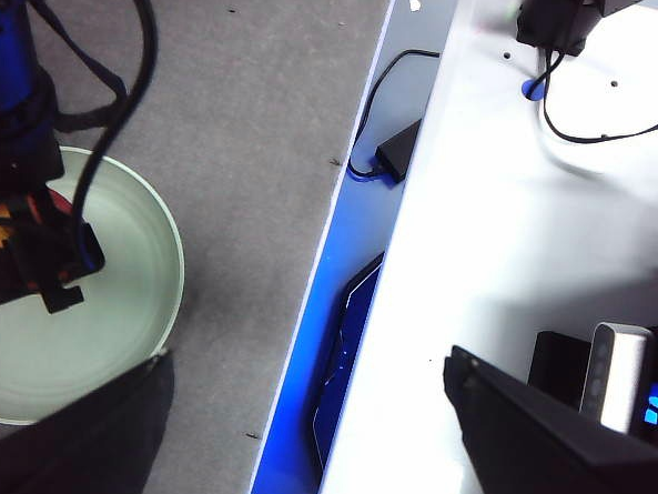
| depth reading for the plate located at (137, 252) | 0.38 m |
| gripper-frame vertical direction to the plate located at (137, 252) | Down |
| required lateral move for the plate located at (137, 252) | Left |
